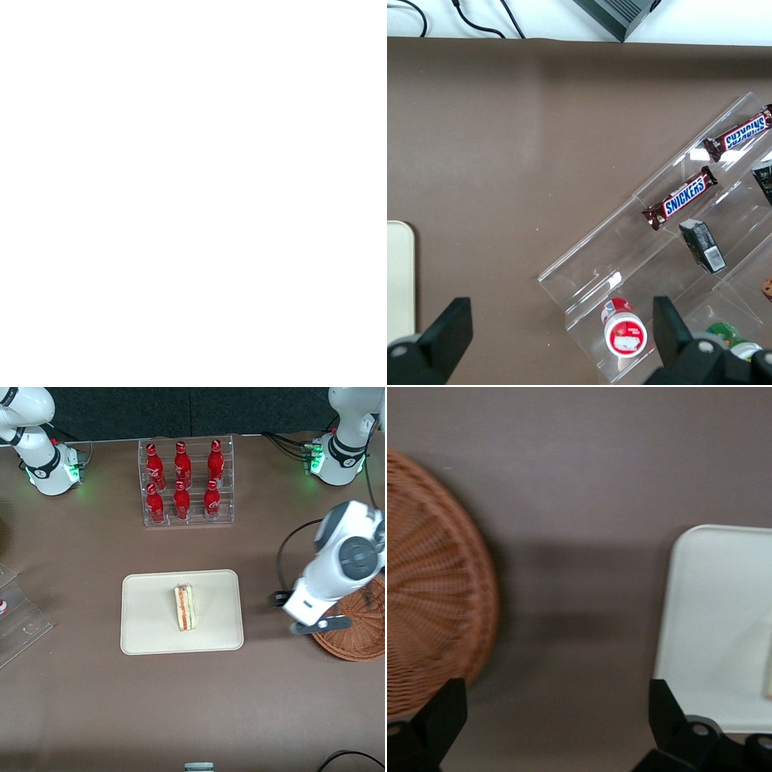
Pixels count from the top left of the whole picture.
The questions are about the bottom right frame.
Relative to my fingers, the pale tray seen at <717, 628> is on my right.
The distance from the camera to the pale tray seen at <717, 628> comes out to 375 millimetres.
